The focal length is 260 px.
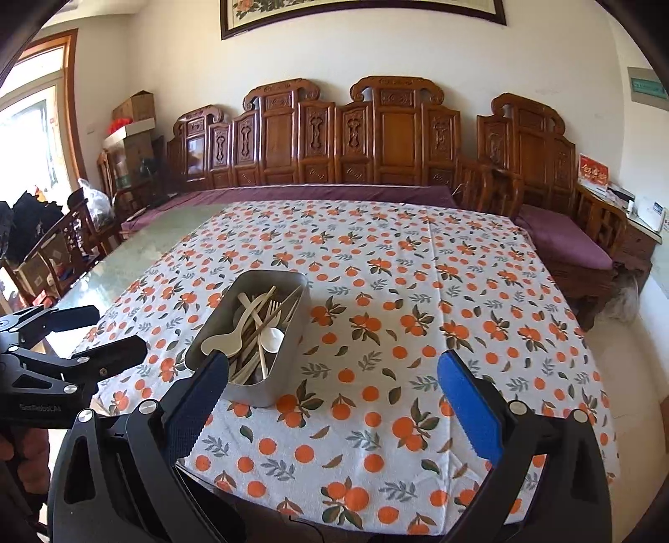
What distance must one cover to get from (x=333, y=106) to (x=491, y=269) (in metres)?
1.273

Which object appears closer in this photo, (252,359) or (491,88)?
(252,359)

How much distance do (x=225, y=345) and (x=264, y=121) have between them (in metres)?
1.529

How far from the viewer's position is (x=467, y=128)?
1.113 metres

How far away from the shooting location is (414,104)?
110.0cm

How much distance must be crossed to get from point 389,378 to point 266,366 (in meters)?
0.153

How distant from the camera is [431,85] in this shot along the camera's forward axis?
3.318 ft

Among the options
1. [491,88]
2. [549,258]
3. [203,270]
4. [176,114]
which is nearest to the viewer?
[203,270]

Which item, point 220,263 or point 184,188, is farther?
point 184,188

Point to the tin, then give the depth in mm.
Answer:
(255,389), 248 mm

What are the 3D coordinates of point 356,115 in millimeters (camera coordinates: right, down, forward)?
(128, -930, 1221)

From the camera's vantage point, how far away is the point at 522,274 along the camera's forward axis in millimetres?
448

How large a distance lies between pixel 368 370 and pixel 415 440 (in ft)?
0.365

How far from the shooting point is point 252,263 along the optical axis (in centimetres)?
53.8

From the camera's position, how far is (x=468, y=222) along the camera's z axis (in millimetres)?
655

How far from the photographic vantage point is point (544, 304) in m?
0.370

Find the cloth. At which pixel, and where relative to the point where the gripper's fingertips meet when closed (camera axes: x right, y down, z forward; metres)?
(418,293), offset (0.147, -0.018, 0.299)

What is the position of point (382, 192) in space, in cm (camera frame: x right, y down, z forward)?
(24.2, -43.9, 119.7)

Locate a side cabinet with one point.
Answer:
(640, 234)

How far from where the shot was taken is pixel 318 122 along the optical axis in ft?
4.205
